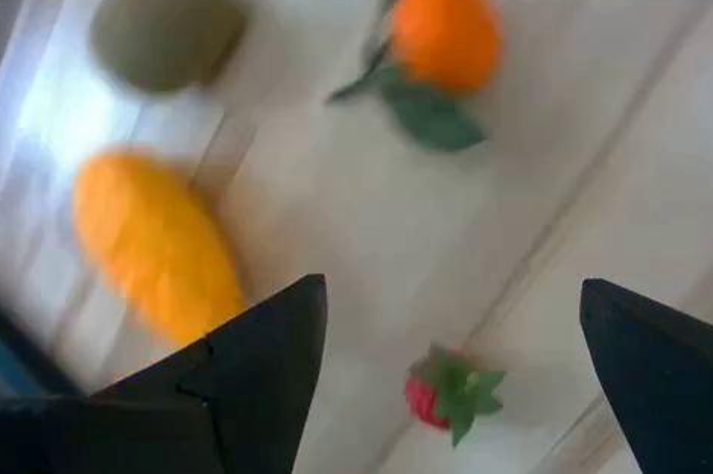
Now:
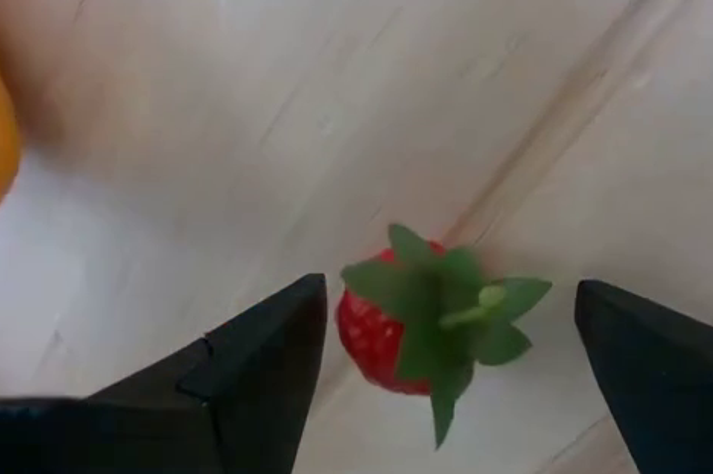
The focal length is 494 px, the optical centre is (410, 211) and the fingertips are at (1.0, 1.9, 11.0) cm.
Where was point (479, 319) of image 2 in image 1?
[471, 391]
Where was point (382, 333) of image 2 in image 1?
[427, 397]
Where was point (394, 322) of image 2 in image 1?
[432, 392]
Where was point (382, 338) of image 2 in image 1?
[427, 399]
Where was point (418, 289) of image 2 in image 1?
[443, 377]
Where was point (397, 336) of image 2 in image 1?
[433, 398]
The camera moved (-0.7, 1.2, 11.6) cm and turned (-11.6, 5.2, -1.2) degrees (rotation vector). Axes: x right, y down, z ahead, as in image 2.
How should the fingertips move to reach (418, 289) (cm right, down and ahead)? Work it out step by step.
Match in image 1: (443, 377)
Lens distortion: small, but the point shifts too little to triangulate reliably
Depth ≈ 9.6 cm
Right of the camera = (x − centre x) × depth ÷ focal length = (418 − 410) × 9.6 ÷ 494 = 0.2 cm
Down from the camera = (y − centre y) × depth ÷ focal length = (289 − 211) × 9.6 ÷ 494 = 1.5 cm
Offset = (right, down, depth) − fingertips = (0.2, 1.5, 9.6) − (1.0, 1.9, 11.0) = (-0.8, -0.4, -1.4) cm
Is that point where the fingertips would close? yes
